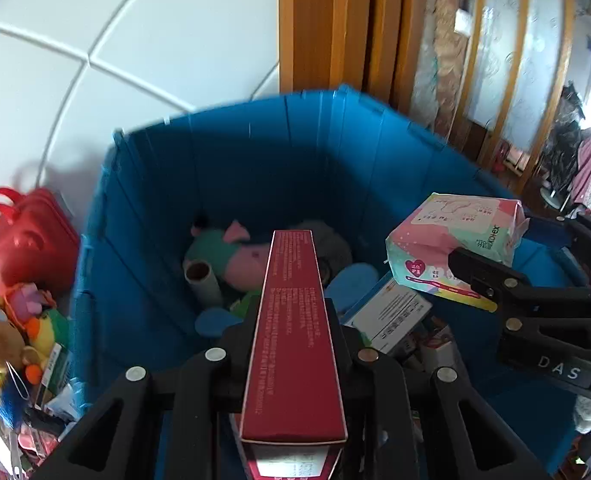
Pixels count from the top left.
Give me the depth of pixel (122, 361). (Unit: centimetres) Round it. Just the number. 14
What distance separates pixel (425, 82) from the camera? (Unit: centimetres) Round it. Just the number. 73
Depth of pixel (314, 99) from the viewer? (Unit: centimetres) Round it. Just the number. 42
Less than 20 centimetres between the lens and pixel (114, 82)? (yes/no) No.
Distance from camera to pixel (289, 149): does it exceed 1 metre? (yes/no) No.
